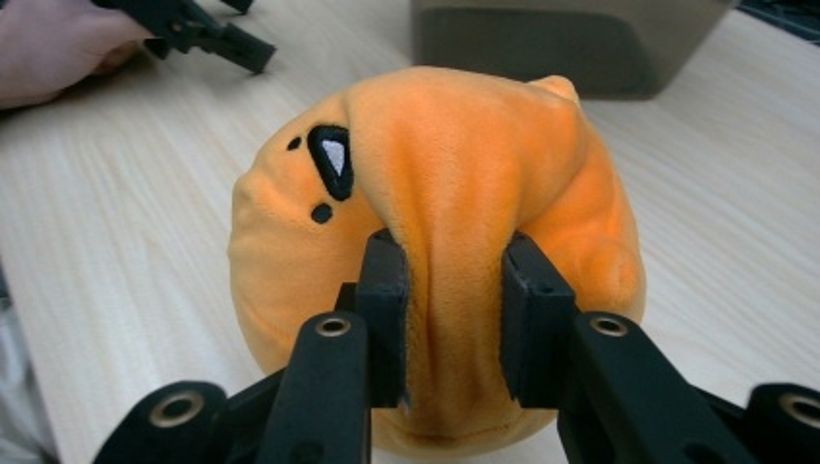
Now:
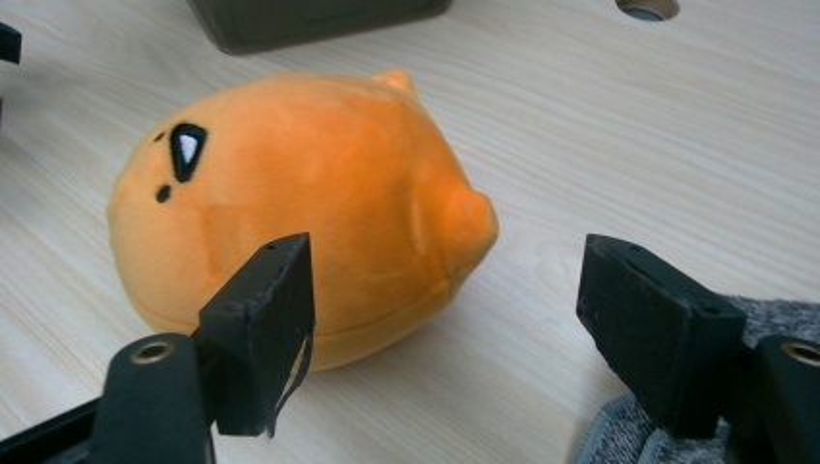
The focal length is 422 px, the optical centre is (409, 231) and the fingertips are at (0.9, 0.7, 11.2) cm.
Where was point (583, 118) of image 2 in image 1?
[806, 263]
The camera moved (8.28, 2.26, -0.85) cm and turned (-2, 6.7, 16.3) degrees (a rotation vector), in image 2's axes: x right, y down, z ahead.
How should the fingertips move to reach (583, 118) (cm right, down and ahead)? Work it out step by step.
Match in image 1: (806, 263)
Lens distortion: small
With the camera's turn undone = (806, 263) rotated by (2, -6.7, -16.3) degrees = (715, 150)
Disparity in x = 715 − 583 = 132 px
Pixels from centre = 715 − 409 = 306 px
Depth = (focal length × move right − pixels from centre × move ahead) / disparity = (422 × 8.28 − 306 × (-0.85)) / 132 = (3494.16 − (-260.1)) / 132 = 3754.26 / 132 = 28.4 cm
Right of the camera = (x − centre x) × depth / focal length = (583 − 409) × 28.4 / 422 = 11.7 cm
Down from the camera = (y − centre y) × depth / focal length = (118 − 231) × 28.4 / 422 = -7.6 cm
Offset = (right, down, depth) − fingertips = (11.7, -7.6, 28.4) − (0.9, 0.7, 11.2) = (10.8, -8.3, 17.2) cm
Between the fingers? no
